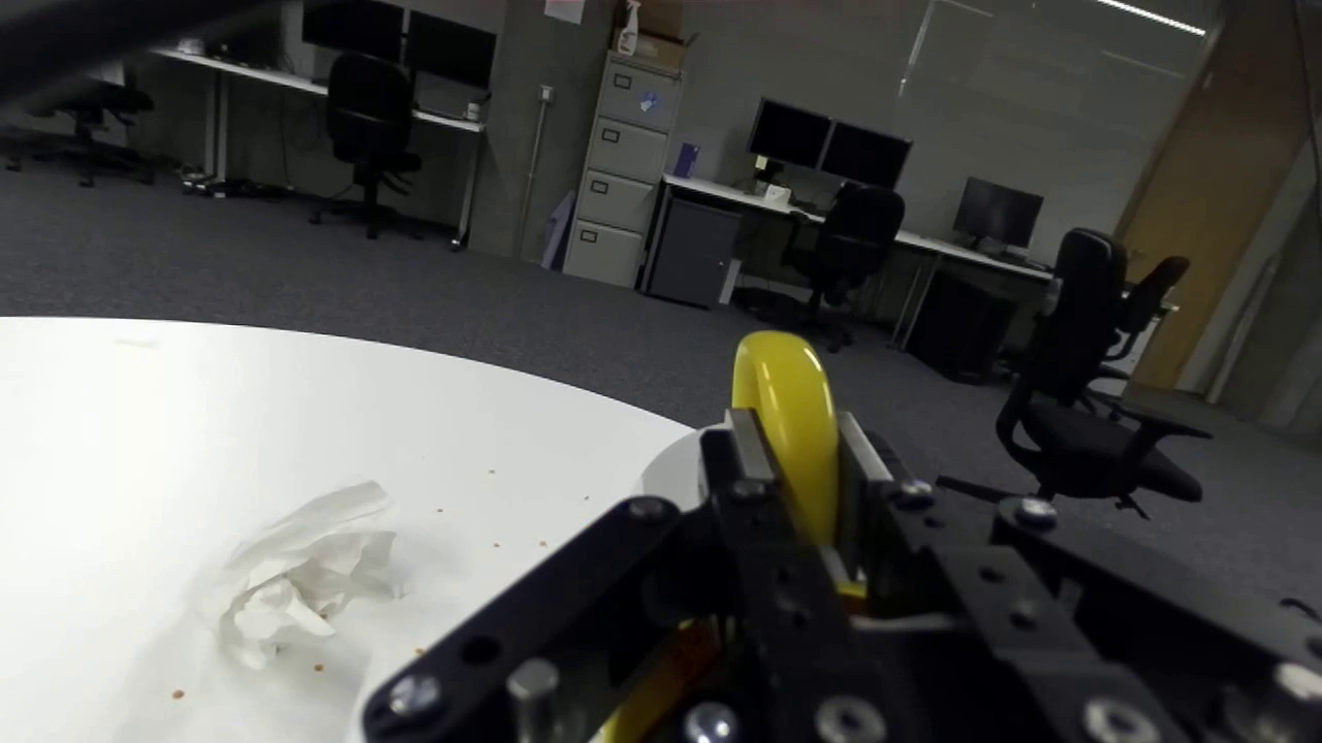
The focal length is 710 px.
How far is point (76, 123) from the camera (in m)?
3.849
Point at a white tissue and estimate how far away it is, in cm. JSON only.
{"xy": [314, 560], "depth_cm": 39.6}
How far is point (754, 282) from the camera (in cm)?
486.5
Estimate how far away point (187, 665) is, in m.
0.344
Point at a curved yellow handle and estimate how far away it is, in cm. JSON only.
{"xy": [782, 388], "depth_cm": 15.7}
